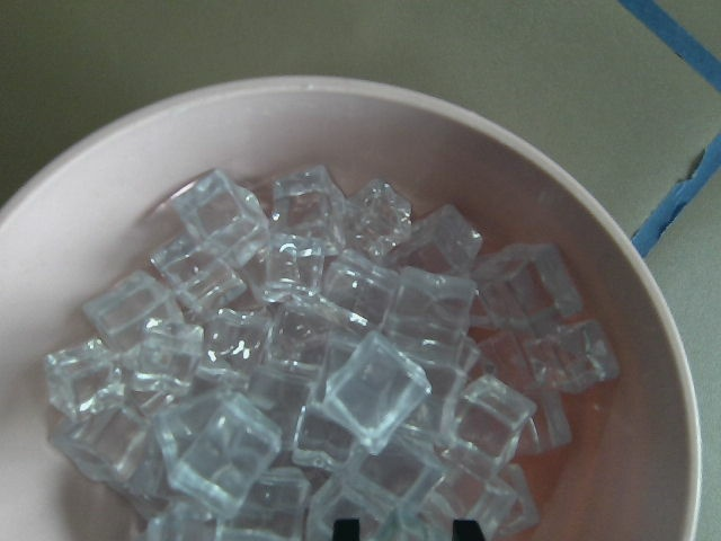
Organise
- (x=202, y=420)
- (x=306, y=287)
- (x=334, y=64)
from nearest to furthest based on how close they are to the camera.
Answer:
(x=202, y=420), (x=306, y=287), (x=334, y=64)

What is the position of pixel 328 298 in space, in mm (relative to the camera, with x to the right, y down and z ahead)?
(-11, 10, 174)

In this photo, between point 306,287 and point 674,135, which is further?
point 674,135

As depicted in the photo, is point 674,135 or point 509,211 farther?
point 674,135

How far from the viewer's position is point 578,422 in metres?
0.18

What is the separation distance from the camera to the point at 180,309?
0.584ft

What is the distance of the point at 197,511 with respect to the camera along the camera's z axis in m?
0.17

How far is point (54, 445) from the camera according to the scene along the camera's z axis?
17.3cm

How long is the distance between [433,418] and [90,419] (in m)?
0.11

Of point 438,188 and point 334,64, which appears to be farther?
point 334,64

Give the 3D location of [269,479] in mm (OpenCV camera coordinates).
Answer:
(-30, 68, 168)

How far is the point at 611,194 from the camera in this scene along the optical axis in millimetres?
232

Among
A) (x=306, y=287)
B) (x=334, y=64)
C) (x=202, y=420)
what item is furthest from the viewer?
(x=334, y=64)

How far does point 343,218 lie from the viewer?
0.18 meters

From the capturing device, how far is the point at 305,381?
0.17 meters

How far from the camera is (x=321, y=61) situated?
0.739 feet

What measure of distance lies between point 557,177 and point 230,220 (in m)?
0.10

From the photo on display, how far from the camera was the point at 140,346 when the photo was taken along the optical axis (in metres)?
0.17

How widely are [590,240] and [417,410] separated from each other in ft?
0.23

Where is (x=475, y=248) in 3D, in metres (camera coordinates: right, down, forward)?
(0.040, -0.007, 0.181)

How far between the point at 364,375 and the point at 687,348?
0.17 meters

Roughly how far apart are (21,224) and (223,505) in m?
0.09

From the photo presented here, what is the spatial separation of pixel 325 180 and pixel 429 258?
0.04 m
